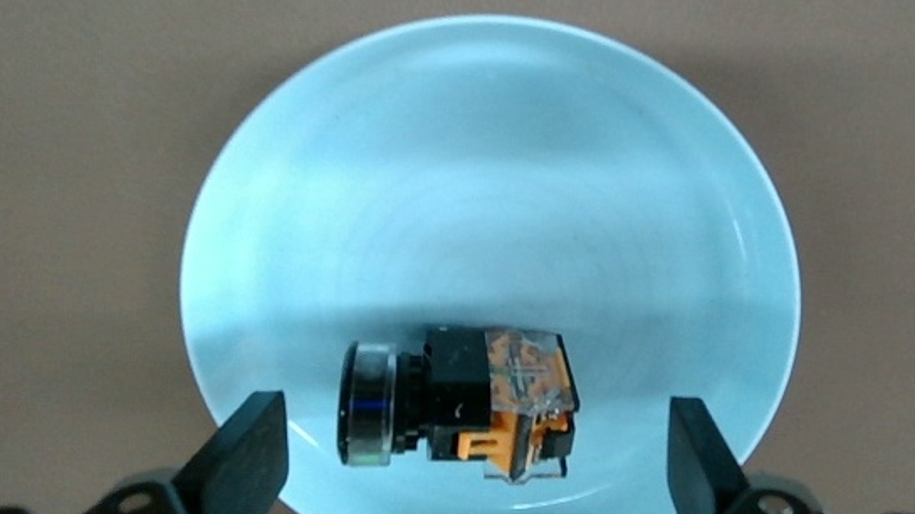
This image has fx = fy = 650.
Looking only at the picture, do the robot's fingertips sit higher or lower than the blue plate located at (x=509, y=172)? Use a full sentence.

In the picture, the robot's fingertips appear lower than the blue plate located at (x=509, y=172).

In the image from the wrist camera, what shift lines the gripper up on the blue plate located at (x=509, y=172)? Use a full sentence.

Move 0.6cm to the right and 5.6cm up to align with the blue plate.

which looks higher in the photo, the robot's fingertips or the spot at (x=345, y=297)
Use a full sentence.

The spot at (x=345, y=297) is higher in the photo.

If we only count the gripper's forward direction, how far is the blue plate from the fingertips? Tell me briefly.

Around 4.2cm forward.

